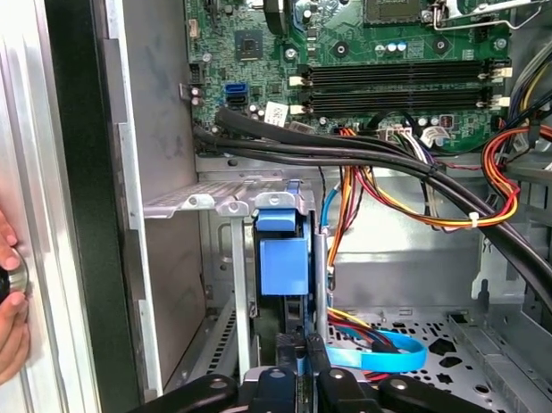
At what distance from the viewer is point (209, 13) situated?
10.86 inches

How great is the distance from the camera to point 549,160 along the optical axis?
0.847 ft

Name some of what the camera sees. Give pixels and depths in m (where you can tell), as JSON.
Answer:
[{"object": "metal drive cage", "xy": [220, 201], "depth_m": 0.156}, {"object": "flat blue data cable", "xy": [387, 356]}]

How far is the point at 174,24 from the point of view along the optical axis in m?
0.262

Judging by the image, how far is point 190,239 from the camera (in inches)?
11.51

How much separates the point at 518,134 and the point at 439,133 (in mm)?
61

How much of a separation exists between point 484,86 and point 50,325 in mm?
449

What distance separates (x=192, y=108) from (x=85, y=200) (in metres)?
0.165

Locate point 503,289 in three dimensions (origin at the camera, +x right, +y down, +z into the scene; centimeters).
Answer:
(16.6, 6.1, 25.3)

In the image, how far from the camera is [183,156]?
10.92 inches

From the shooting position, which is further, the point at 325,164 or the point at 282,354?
the point at 325,164

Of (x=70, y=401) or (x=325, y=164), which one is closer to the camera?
(x=325, y=164)

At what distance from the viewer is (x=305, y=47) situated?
0.275 meters

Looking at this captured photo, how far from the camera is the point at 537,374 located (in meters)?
0.239

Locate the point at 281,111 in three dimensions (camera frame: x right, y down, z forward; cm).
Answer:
(0.4, -5.9, 21.7)

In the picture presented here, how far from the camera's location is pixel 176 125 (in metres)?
0.263

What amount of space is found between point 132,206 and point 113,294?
3.9 cm

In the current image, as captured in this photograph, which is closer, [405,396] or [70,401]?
[405,396]
